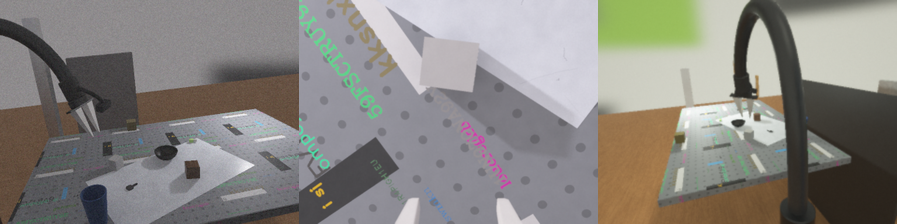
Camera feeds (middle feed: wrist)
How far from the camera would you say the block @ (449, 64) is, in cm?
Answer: 19.1 centimetres
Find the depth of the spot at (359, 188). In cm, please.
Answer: 26.2 centimetres
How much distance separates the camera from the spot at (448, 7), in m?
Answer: 0.224 metres
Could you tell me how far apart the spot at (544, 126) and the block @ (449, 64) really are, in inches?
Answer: 4.2 inches
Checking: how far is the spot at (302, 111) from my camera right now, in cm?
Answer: 25.5 centimetres
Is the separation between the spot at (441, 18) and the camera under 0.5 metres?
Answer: yes
